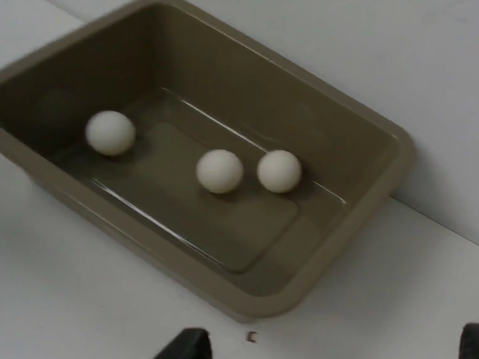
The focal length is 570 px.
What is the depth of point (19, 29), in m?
0.613
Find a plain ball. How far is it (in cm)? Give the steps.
Pixel: (109, 126)
Opposite edges: (110, 111), (110, 155)
Apparent size = 155 - 111 = 44 px
Actual size ≈ 3.9 cm
Distance from the camera = focal length * actual size / apparent size = 570 * 3.9 / 44 = 50.5 cm
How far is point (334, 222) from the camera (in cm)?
53.3
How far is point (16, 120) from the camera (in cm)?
45.9
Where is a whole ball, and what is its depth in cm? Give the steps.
Pixel: (221, 170)
Opposite edges: (196, 171), (242, 171)
Apparent size = 242 - 196 = 46 px
Actual size ≈ 4.1 cm
Distance from the camera = focal length * actual size / apparent size = 570 * 4.1 / 46 = 50.8 cm
